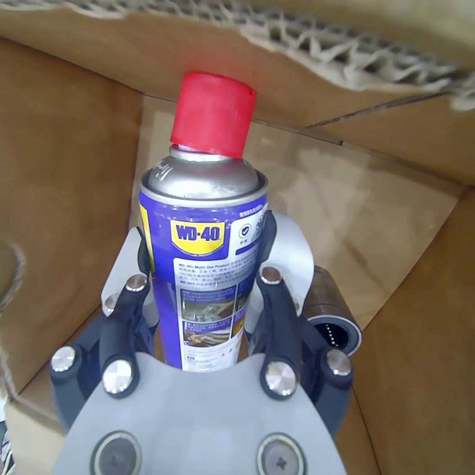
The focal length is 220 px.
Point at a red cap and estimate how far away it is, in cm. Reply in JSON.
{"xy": [212, 114], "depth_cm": 7.9}
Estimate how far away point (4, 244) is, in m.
0.105
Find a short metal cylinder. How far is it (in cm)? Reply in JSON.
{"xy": [331, 311], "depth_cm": 15.4}
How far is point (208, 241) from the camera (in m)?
0.086
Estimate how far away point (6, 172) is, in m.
0.094
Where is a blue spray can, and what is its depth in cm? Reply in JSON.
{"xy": [203, 252], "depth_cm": 8.8}
